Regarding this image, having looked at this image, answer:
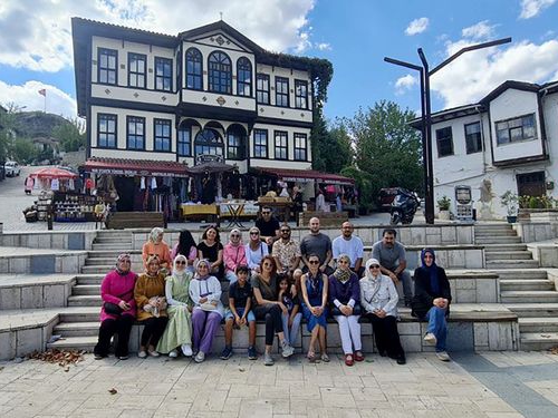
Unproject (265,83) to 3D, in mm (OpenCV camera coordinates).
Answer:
(-940, -8142, 24413)

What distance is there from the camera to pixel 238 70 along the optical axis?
2250 centimetres

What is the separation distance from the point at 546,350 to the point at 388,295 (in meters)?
2.46

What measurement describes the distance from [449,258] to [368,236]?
2.37 metres

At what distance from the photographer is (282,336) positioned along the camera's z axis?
18.7ft

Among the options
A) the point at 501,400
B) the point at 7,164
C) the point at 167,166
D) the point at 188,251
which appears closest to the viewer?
the point at 501,400

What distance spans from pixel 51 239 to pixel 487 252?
11.4 m

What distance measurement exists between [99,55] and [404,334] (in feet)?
66.4

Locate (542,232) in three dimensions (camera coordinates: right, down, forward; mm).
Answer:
(7664, 684, 11733)

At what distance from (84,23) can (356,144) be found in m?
25.1

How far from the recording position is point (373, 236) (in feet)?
36.0

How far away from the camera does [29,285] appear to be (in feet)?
21.6

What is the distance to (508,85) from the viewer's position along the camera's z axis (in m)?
21.1

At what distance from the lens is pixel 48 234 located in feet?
32.4

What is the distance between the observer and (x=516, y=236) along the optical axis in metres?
11.5

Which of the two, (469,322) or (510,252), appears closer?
(469,322)

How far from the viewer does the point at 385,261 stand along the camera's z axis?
7.09m

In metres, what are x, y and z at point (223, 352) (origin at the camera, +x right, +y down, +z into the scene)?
(-0.84, 2.16, 5.63)

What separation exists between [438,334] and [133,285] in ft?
15.6

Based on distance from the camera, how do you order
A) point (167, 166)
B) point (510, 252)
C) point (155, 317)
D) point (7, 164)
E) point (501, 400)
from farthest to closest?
point (7, 164), point (167, 166), point (510, 252), point (155, 317), point (501, 400)

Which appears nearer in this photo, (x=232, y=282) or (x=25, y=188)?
(x=232, y=282)

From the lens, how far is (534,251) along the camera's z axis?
9.61 m

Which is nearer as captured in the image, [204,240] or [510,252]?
[204,240]
